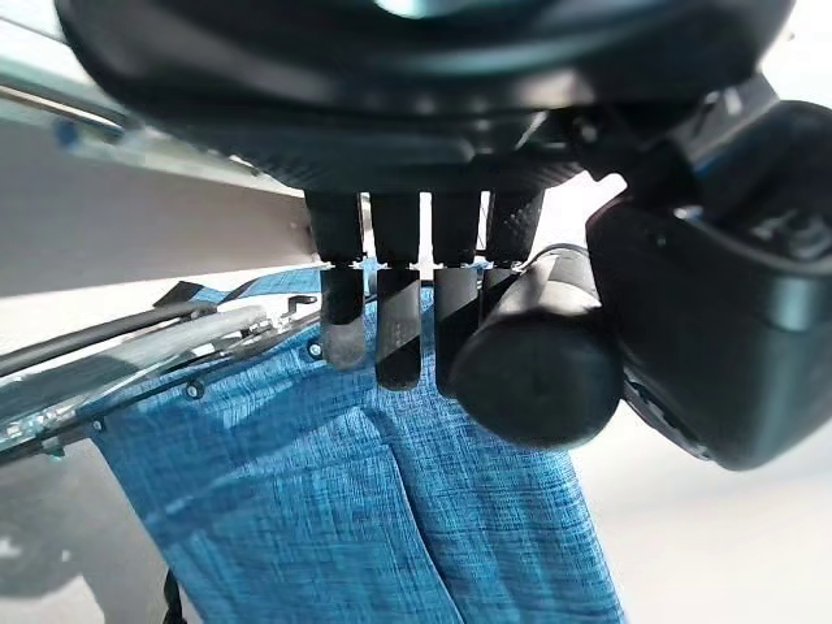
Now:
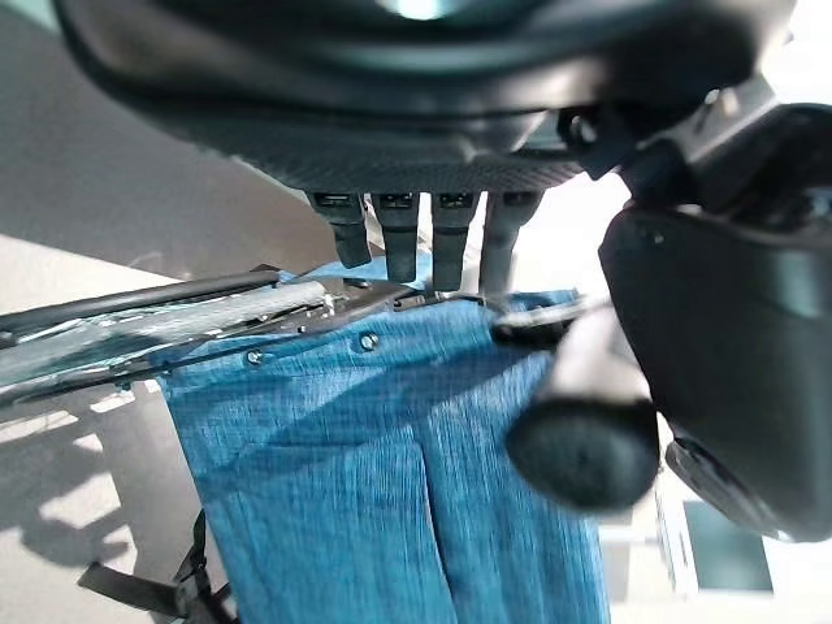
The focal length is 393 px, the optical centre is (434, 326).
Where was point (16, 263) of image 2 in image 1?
out of view
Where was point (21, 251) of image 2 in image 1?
out of view
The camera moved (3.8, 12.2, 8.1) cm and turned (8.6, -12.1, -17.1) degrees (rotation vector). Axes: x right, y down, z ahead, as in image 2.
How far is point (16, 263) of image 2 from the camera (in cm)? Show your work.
Same point in image 1: out of view, so can't triangulate
Depth by eye: about 54.7 cm
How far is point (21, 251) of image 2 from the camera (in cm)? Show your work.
Same point in image 1: out of view, so can't triangulate
Depth by eye: about 55.2 cm
